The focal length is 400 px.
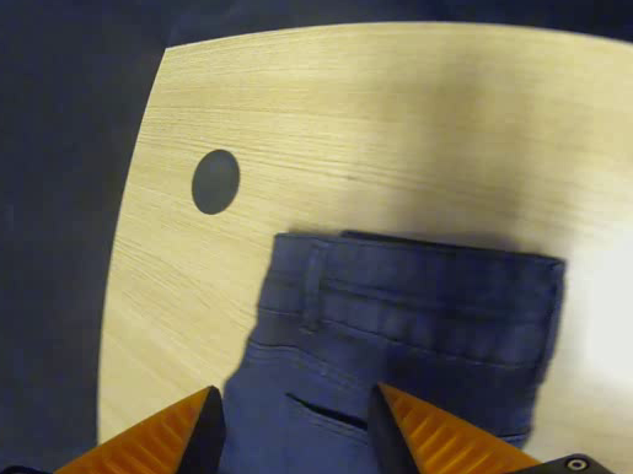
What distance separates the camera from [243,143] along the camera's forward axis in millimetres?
289

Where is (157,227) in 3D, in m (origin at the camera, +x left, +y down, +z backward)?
(0.143, -0.009, -0.337)

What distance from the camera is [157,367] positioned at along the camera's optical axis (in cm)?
32.5

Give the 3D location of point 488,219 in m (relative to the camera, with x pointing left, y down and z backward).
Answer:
(-0.092, -0.010, -0.196)

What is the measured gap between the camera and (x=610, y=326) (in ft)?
0.508

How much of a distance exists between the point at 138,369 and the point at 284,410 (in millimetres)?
192

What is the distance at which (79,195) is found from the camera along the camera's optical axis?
1.099 ft

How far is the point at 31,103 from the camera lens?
0.266m

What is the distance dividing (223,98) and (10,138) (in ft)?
0.650

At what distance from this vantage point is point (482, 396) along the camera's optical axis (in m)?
0.163

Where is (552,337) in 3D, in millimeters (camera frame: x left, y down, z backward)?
(-111, 53, -156)

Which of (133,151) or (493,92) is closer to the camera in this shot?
(493,92)

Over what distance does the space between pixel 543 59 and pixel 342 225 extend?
170 mm

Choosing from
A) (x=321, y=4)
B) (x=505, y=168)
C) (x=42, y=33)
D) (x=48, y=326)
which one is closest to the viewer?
(x=505, y=168)

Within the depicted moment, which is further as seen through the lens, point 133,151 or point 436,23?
point 133,151

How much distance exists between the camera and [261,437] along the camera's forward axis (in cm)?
24.1

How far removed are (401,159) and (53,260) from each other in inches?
13.11

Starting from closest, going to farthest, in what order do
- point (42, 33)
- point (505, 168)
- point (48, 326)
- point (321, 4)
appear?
point (505, 168)
point (42, 33)
point (48, 326)
point (321, 4)

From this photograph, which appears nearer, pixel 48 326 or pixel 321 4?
pixel 48 326

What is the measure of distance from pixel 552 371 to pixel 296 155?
219 mm

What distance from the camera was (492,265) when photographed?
0.174 m

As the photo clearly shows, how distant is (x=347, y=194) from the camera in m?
0.241

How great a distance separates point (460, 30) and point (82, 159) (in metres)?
0.348
